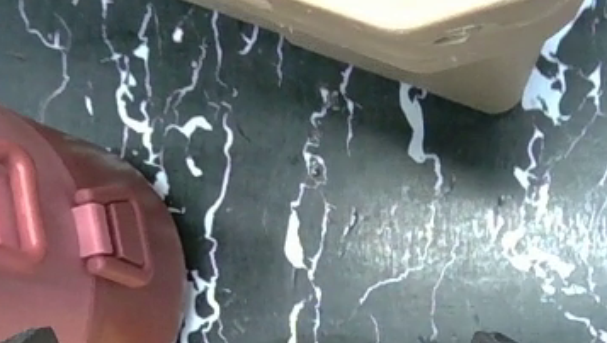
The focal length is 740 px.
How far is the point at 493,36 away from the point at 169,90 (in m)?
0.24

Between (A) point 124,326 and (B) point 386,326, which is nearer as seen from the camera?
(A) point 124,326

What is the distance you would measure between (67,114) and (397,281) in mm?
194

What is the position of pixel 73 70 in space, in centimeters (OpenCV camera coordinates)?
(-12.1, -5.2, 39.4)

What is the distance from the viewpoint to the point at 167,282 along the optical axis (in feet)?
1.01

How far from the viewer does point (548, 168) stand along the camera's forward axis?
31.8cm

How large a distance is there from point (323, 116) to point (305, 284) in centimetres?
7.9

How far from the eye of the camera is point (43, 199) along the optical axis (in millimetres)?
222

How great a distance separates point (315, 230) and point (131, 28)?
0.14 metres

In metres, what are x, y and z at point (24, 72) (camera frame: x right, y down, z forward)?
(-0.150, -0.053, 0.403)

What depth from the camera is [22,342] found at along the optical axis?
133 mm

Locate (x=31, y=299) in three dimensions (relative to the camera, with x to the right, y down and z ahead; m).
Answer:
(-0.082, 0.039, 0.219)

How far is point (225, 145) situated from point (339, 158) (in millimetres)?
58

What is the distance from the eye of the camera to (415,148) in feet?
1.10

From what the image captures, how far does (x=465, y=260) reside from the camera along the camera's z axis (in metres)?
0.32

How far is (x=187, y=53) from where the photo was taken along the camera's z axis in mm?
376

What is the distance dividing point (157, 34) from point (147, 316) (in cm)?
15.6

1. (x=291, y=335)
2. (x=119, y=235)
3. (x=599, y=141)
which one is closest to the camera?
(x=119, y=235)

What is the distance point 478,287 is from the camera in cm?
31.7

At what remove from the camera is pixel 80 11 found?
1.306ft

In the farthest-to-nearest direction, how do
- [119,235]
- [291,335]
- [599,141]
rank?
[291,335] → [599,141] → [119,235]

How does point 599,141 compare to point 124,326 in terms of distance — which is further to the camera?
point 599,141
